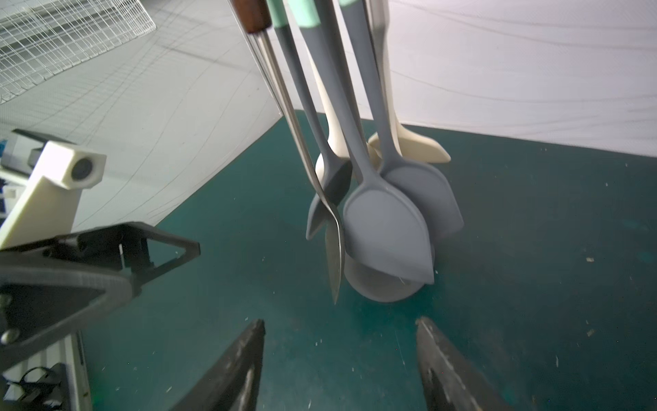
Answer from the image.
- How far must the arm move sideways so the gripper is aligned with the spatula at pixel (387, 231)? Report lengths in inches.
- 1.9 inches right
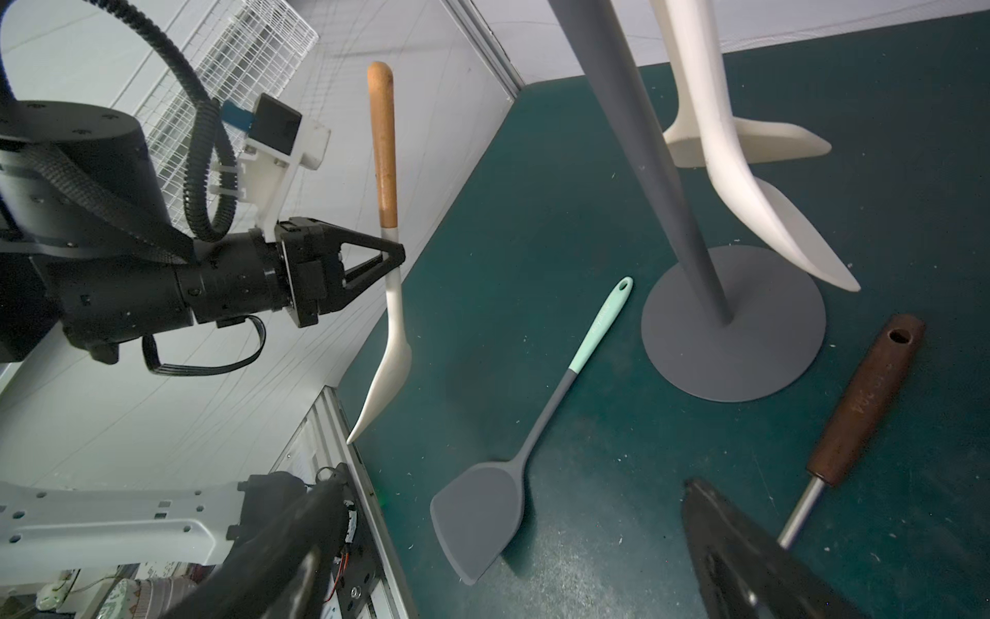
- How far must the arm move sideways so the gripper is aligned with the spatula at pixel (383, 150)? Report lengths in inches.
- 3.9 inches left
